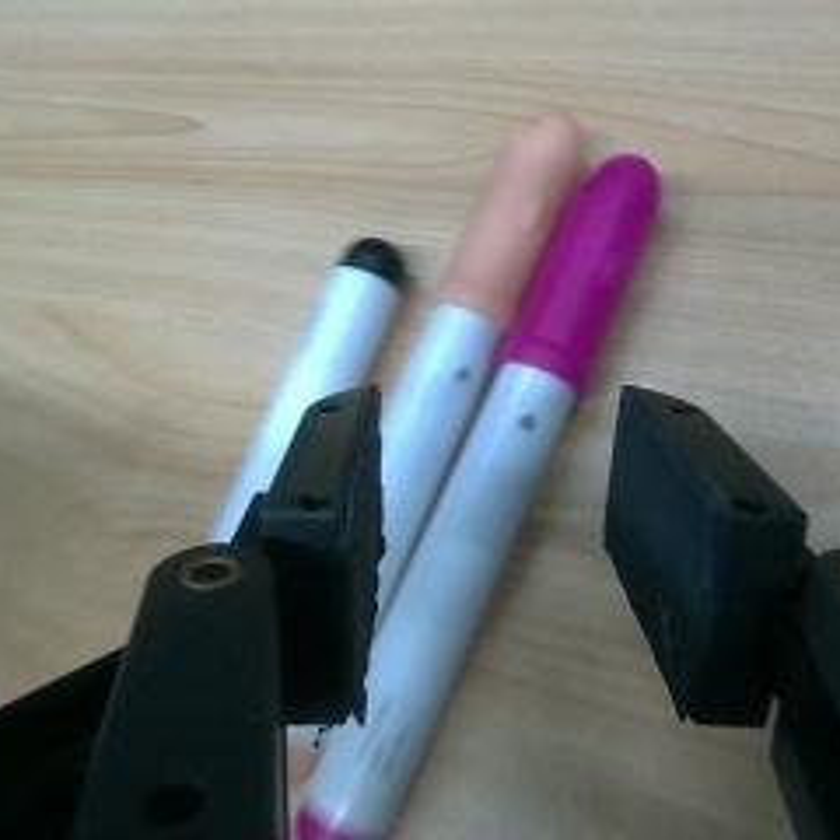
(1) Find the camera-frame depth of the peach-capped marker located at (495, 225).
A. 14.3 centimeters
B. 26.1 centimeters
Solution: A. 14.3 centimeters
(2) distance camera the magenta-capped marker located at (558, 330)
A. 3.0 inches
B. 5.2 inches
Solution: B. 5.2 inches
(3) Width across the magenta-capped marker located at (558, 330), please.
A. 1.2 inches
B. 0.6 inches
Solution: B. 0.6 inches
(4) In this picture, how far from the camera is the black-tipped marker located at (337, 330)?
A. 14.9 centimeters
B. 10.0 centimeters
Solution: A. 14.9 centimeters
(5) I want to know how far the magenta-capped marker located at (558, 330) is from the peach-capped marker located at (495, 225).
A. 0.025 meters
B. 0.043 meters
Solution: A. 0.025 meters
